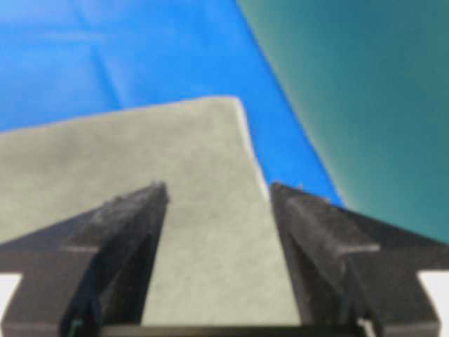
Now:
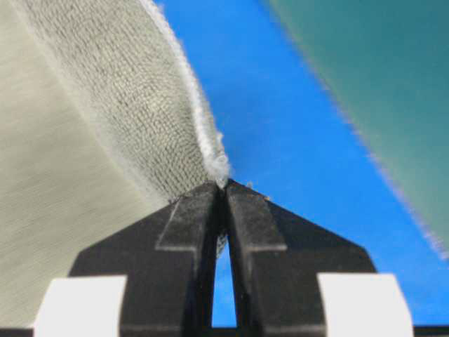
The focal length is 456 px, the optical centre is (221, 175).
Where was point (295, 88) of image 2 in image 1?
hidden
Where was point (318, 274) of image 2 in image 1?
on the gripper
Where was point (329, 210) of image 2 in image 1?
out of view
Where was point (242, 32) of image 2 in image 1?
hidden
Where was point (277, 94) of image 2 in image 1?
hidden
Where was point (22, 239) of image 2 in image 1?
out of view
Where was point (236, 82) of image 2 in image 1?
hidden
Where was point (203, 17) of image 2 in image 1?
hidden
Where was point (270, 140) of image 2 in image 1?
hidden
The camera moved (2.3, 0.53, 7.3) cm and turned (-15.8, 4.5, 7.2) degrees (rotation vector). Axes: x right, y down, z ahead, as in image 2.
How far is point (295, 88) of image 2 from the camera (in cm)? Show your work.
In image 1: hidden, so can't triangulate
Depth ~ 30.8 cm
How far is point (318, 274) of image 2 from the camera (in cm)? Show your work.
In image 1: it moves with the camera, so can't triangulate
Depth ~ 8.1 cm
